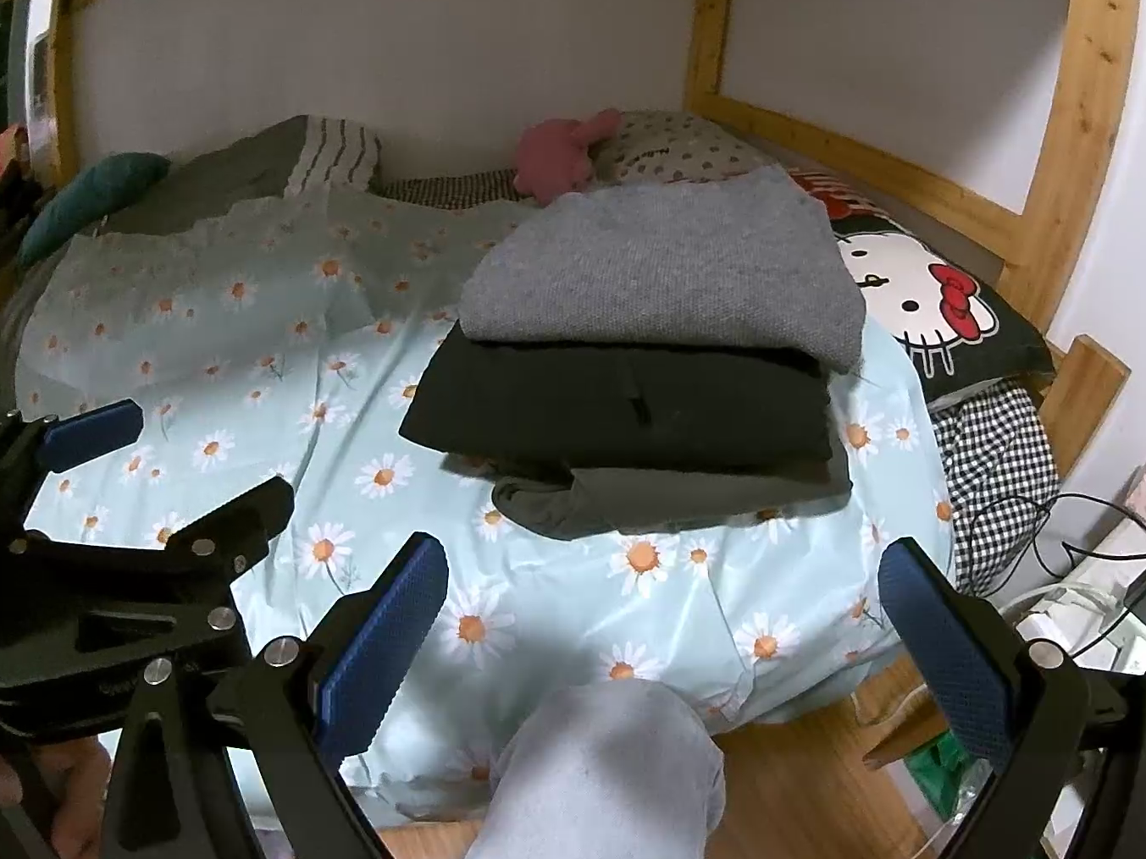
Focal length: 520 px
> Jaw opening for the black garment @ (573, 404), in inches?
3.8 in
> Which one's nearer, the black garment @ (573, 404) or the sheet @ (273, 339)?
the black garment
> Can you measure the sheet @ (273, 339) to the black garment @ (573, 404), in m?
0.591 m
